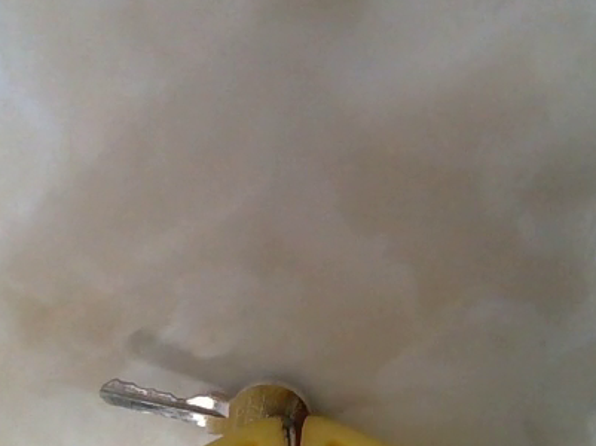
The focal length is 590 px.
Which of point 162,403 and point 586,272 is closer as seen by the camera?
point 586,272

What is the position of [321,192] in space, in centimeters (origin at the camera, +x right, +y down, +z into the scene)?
(0.3, -0.4, 8.3)

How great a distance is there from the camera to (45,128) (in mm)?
90

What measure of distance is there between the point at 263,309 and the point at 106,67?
0.141 feet

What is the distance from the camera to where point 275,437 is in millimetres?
82

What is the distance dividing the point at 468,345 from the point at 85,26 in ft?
0.237

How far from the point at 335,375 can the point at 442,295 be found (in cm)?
2.1

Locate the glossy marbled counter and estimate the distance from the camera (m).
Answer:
[256,92], 0.081 m

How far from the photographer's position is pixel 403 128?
0.257 ft

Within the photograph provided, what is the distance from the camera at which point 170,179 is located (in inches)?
3.45

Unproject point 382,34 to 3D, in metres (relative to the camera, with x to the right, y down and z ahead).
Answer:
(0.011, -0.024, 0.076)

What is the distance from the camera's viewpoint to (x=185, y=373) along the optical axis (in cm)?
9.6

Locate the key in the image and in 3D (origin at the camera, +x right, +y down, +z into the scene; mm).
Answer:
[165,397], at (-22, 30, 98)

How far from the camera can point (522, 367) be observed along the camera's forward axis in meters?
0.083

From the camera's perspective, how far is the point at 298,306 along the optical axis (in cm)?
8.8

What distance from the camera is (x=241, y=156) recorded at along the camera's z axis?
8.4cm

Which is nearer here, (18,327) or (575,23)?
(575,23)

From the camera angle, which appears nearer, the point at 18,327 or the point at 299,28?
the point at 299,28
